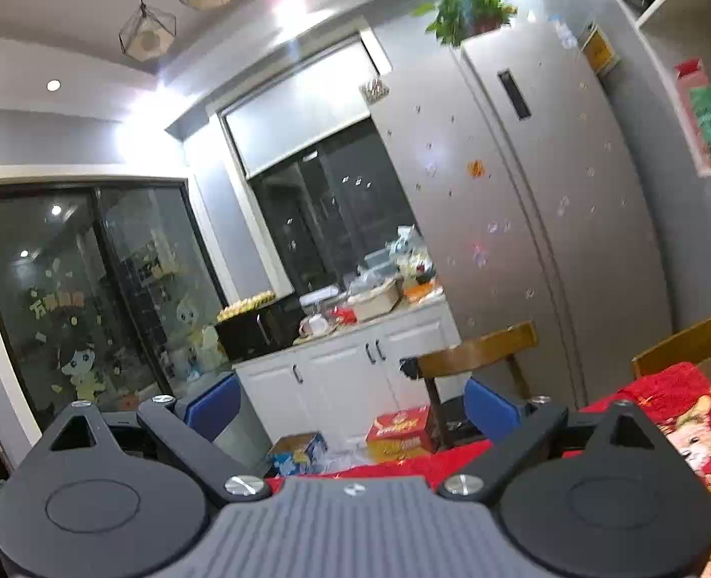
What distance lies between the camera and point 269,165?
2360mm

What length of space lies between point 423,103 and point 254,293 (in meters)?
1.720

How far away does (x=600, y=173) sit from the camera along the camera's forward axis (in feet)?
3.777

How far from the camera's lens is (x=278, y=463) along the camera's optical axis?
201.3cm

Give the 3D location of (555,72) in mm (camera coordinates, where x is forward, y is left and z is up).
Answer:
(1118, -768, 830)

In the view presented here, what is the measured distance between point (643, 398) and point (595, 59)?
1.383m

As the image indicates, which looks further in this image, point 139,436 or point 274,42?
point 274,42

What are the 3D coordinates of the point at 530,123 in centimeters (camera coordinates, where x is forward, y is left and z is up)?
(119.0, -65.3, 61.5)

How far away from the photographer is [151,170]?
2.099m

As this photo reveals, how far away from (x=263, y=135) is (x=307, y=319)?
1274 millimetres

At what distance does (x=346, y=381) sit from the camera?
1.999m

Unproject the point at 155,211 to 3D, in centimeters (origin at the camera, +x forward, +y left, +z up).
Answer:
(215.2, 129.5, 49.7)

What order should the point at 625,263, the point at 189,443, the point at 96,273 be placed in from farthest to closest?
the point at 96,273 > the point at 625,263 > the point at 189,443

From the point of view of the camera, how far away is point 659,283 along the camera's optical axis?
1149 mm

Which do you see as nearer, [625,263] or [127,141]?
[625,263]

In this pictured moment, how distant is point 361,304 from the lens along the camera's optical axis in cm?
197.8

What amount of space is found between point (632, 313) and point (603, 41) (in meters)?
1.086

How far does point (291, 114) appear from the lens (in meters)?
2.257

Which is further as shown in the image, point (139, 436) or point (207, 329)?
point (207, 329)

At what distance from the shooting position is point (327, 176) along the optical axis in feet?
7.636

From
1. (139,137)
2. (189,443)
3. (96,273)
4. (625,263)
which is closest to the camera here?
(189,443)

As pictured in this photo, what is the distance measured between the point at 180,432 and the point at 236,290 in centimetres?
259.4

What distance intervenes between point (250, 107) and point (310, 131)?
0.507 metres
